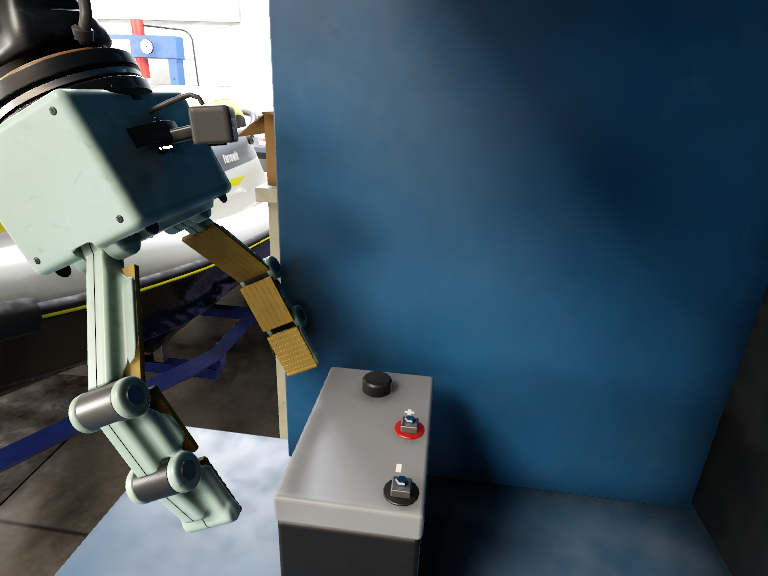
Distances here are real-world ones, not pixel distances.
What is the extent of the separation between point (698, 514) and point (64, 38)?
2.019 ft

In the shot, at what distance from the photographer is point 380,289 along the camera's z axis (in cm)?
44.3

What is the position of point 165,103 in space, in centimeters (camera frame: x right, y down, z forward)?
(-13.3, -11.2, 30.0)

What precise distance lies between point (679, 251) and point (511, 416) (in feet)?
0.673

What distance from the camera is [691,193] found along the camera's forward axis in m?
0.376

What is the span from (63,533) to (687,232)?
1.743 meters

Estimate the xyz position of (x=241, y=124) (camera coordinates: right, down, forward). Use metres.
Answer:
(-0.778, -0.892, 2.693)

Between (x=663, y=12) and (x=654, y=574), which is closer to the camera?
(x=663, y=12)

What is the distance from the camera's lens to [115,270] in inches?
10.91

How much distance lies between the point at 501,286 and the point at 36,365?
1198 millimetres

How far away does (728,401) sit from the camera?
43.1 cm

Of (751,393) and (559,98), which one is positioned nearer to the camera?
(559,98)

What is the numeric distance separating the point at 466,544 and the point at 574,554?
0.307 ft

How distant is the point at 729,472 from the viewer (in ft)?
1.380

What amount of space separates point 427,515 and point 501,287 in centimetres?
22.6

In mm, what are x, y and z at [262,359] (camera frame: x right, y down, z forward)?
(-587, 345, 2385)

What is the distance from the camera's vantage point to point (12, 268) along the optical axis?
1006mm

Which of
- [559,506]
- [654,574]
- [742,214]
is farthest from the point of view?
[559,506]

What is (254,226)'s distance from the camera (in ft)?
6.690

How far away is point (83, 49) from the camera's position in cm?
27.5

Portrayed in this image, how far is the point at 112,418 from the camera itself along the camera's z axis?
24.3 cm

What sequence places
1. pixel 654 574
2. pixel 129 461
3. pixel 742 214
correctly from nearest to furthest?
pixel 129 461 → pixel 742 214 → pixel 654 574

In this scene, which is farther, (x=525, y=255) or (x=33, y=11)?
(x=525, y=255)
